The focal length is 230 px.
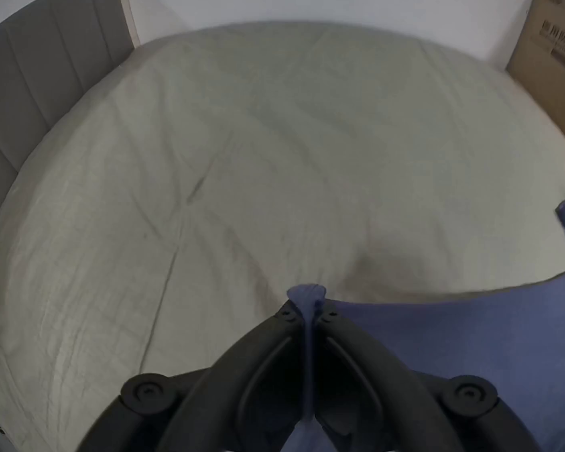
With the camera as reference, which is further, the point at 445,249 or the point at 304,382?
the point at 445,249

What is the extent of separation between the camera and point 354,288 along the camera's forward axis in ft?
0.520

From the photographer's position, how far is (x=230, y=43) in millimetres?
518

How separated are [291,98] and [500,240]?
1.061 ft

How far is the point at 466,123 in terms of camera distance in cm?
25.4

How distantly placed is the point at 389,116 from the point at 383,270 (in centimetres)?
22.0

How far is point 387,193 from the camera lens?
19.8cm

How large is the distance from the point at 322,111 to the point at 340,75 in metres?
0.140

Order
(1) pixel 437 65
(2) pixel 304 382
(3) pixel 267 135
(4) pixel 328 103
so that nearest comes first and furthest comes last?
(2) pixel 304 382 < (3) pixel 267 135 < (4) pixel 328 103 < (1) pixel 437 65

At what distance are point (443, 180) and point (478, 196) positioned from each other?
47mm

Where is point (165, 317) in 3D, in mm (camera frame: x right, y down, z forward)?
(-92, 73, 157)

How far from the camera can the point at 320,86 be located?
1.021 feet

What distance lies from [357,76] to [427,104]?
13.7cm

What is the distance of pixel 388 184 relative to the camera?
203 mm

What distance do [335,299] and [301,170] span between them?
0.127m

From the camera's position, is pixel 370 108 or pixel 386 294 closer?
pixel 386 294

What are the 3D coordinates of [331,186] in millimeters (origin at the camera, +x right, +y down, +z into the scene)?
(46, -36, 206)

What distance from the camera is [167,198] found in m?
0.215

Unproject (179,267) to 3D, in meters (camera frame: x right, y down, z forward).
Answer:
(-0.086, 0.036, 0.178)

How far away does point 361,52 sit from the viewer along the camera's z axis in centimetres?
41.2

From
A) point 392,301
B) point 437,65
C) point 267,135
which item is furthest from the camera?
point 437,65

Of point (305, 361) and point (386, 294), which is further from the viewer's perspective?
point (386, 294)

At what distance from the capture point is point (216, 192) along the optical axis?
8.43 inches
